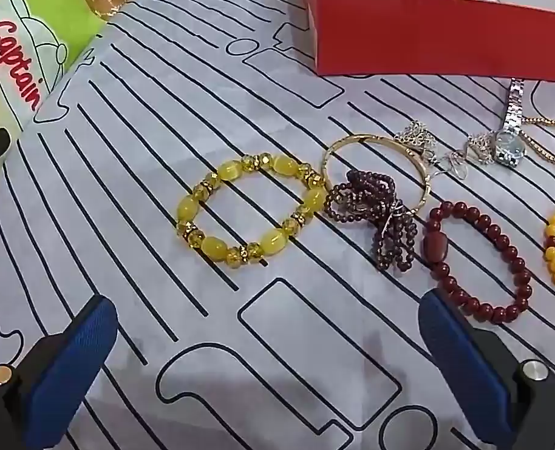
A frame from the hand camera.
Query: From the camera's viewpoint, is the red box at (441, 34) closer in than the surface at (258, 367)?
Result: no
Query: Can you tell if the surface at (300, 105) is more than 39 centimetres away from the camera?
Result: no
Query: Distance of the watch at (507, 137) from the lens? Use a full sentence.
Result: From the look of it, the watch at (507, 137) is 20.3 centimetres from the camera.
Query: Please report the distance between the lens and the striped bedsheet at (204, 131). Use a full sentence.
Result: The striped bedsheet at (204, 131) has a depth from the camera of 22.4 centimetres.
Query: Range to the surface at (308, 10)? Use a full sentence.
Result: From the viewpoint of this photo, the surface at (308, 10) is 26.9 centimetres away.
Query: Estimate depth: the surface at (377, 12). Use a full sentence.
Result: From the lens, the surface at (377, 12) is about 19.8 centimetres away.
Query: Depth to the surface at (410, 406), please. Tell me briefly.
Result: The surface at (410, 406) sits 14.0 centimetres from the camera.
